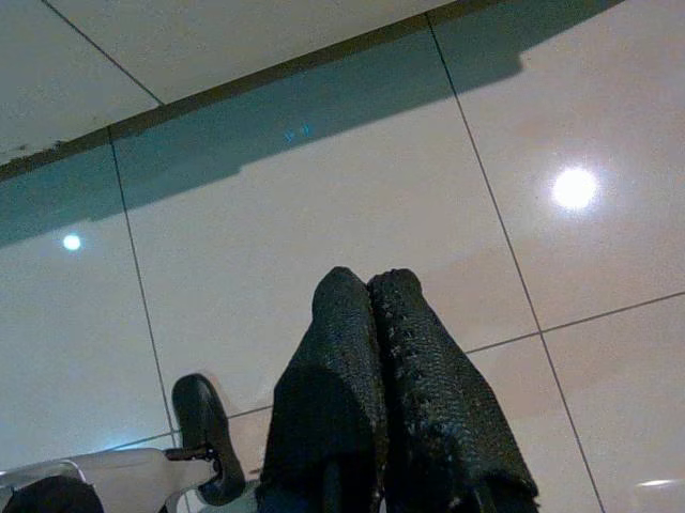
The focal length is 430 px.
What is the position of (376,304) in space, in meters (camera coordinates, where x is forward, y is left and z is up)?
(0.079, -0.006, -0.010)

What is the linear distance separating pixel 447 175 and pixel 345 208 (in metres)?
0.162

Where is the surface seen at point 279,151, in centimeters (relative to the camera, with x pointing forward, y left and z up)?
(68.7, 10.1, 15.7)

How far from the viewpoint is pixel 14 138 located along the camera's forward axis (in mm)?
610

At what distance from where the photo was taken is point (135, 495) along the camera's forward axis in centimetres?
43.1

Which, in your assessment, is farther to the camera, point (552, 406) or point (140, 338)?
point (140, 338)

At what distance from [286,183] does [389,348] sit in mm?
632

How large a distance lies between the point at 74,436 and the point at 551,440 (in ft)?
2.333

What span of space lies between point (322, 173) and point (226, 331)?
0.285 m

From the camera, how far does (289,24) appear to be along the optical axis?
1.802ft

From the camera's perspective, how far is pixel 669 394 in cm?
58.1

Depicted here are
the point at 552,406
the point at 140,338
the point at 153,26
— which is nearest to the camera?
the point at 153,26

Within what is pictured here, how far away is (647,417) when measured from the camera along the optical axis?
1.907 ft

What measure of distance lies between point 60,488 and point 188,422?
0.910ft

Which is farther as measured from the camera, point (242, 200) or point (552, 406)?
point (242, 200)

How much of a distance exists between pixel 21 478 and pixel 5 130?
45.6 centimetres

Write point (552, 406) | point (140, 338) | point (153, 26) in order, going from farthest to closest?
point (140, 338) > point (552, 406) > point (153, 26)

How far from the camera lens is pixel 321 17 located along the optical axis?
55.4 cm

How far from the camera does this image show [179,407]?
637 millimetres

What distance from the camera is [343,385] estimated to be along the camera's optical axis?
6.0cm

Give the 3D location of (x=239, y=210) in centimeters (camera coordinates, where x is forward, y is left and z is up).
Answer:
(68.5, 16.5, 6.4)

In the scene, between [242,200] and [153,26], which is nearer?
[153,26]

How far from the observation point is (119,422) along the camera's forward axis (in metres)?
0.668
